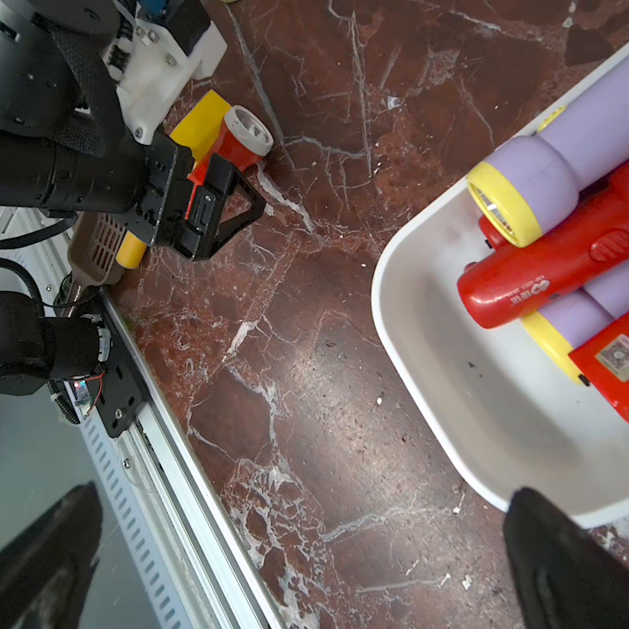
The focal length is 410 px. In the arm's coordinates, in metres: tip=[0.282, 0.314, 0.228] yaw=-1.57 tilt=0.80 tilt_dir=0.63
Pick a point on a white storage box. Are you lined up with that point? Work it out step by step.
White storage box: at (427, 404)
Going straight down, the gripper lands at: (457, 401)
Offset right in the image: about -0.010 m
Offset up in the image: about 0.002 m
Image right, in the arm's axes = (cos(yaw), sin(yaw)) = (cos(-1.57), sin(-1.57)) = (0.001, -1.000)
Image up, in the arm's axes = (-sin(yaw), cos(yaw)) = (1.000, 0.001)
Move = offset right * image right + offset up * image up = -0.010 * (0.001, -1.000) + 0.002 * (1.000, 0.001) = (0.002, 0.010) m
New position = tip + move = (0.282, 0.314) + (0.002, 0.010) = (0.284, 0.324) m
Length of the move = sqrt(0.002^2 + 0.010^2) = 0.010 m
Lined up (within 0.02 m)? 0.010 < 0.02, so yes
